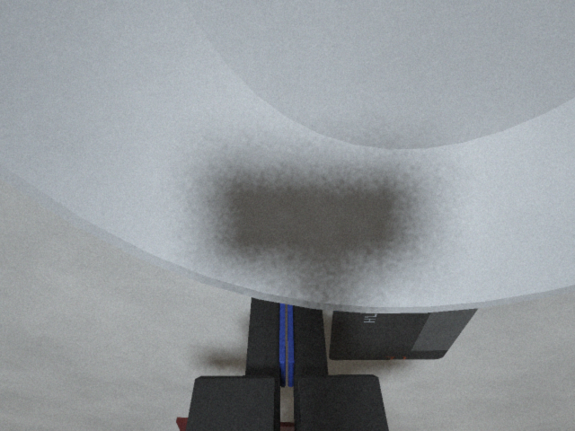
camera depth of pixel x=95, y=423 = 258 millimeters
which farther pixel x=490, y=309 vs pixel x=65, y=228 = Pixel x=490, y=309
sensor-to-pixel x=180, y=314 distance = 130 millimeters
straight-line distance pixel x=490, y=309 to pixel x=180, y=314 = 120 millimeters
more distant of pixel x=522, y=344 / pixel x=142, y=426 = Pixel x=142, y=426
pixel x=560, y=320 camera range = 130 millimeters
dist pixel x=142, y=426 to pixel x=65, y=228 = 245 millimeters
